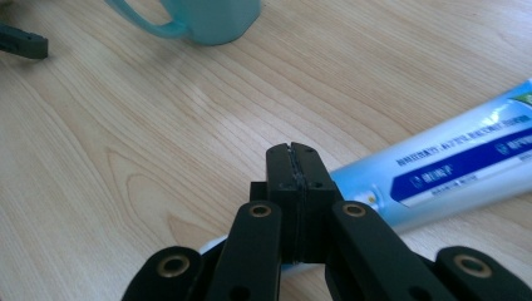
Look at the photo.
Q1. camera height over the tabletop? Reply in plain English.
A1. The camera is 15.8 centimetres above the tabletop.

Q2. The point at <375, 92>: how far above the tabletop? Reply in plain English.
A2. Relative to the tabletop, the height of the point at <375, 92> is 0.0 centimetres.

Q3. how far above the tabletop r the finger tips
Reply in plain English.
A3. The tool tip's height over the tabletop is 5.2 centimetres.

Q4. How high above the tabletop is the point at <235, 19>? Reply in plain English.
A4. Relative to the tabletop, the height of the point at <235, 19> is 1.7 centimetres.

